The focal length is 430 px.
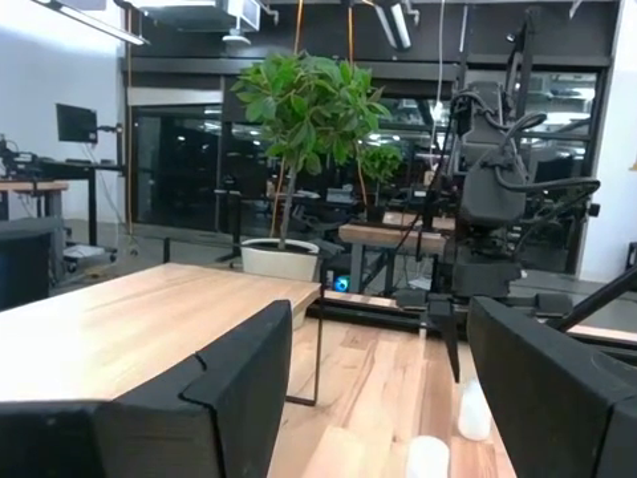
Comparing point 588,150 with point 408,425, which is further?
point 588,150

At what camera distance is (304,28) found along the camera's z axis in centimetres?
415.5

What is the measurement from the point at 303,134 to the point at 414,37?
12.572 feet

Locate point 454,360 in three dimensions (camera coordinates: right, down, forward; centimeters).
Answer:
(15.0, 13.4, 46.4)

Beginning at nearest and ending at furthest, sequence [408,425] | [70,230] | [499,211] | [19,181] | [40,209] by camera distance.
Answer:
[499,211]
[408,425]
[19,181]
[40,209]
[70,230]

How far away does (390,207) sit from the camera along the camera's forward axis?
7.529 feet

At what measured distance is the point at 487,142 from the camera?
19.74 inches

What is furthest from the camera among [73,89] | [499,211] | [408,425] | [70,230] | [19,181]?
[73,89]

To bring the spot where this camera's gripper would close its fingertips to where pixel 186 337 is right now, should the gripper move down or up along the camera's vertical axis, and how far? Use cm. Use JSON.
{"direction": "down", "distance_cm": 5.0}

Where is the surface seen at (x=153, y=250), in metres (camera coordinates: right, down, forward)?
(-1.512, 0.106, 4.021)

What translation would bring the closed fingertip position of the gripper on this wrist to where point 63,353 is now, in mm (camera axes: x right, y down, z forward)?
(-174, 51, 164)

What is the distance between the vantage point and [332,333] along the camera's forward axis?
28.48 inches

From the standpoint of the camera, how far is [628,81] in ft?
11.39

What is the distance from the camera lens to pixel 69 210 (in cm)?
403.4

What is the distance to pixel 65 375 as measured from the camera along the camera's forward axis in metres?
0.25

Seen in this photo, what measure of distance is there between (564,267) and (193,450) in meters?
4.30

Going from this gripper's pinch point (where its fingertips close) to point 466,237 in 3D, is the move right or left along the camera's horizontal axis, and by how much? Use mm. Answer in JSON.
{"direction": "right", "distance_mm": 146}

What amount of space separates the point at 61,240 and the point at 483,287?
374.4cm

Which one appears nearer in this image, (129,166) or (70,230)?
(70,230)

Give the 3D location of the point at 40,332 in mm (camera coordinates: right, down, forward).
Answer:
(-191, 64, 302)

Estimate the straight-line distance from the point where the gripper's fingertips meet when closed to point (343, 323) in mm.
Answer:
683

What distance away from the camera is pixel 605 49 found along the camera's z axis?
11.790 feet

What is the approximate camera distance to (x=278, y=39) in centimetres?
429.5

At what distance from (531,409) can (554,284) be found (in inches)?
156.67

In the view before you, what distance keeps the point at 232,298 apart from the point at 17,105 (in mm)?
4627

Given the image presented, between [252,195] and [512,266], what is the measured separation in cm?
397.5

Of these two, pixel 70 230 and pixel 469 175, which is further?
pixel 70 230
